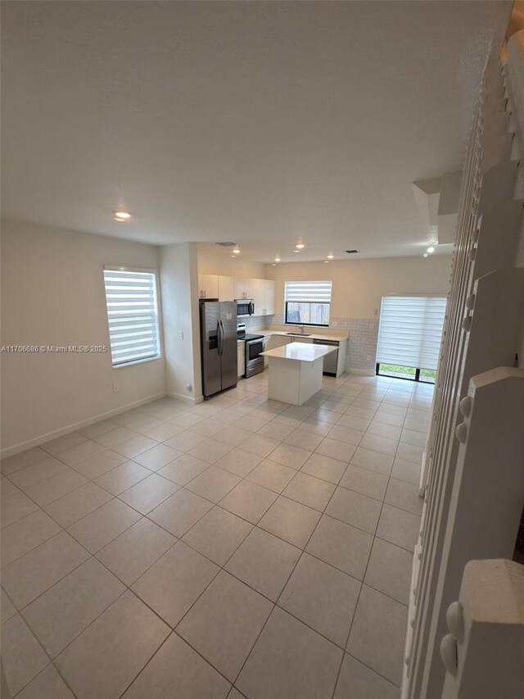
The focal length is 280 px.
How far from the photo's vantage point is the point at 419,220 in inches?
107

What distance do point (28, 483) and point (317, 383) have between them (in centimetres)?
394

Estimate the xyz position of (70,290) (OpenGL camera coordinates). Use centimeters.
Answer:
(-228, 70, -335)

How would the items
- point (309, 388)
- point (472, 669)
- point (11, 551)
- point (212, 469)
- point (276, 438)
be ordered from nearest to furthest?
point (472, 669)
point (11, 551)
point (212, 469)
point (276, 438)
point (309, 388)

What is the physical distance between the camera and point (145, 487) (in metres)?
2.58

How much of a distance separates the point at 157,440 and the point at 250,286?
3726 millimetres

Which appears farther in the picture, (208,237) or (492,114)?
(208,237)

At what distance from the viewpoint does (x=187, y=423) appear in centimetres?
385

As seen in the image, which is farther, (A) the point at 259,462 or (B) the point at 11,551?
(A) the point at 259,462

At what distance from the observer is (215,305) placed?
4.50 metres

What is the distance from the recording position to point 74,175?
174cm

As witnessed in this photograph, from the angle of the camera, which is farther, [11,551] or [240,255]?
[240,255]

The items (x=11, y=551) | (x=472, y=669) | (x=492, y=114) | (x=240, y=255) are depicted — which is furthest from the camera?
(x=240, y=255)

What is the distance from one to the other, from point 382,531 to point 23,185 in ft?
11.7

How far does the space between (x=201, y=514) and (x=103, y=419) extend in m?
2.38

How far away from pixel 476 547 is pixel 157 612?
1901 millimetres

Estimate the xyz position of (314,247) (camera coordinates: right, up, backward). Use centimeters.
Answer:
(83, 160, -439)

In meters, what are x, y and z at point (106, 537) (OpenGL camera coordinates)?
(-1.14, -1.38, -2.06)

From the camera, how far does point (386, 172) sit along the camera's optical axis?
1704 millimetres

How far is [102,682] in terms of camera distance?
131 centimetres

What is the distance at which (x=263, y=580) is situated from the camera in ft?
5.78

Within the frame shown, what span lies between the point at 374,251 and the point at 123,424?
15.5 ft

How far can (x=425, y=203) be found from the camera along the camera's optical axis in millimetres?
2119
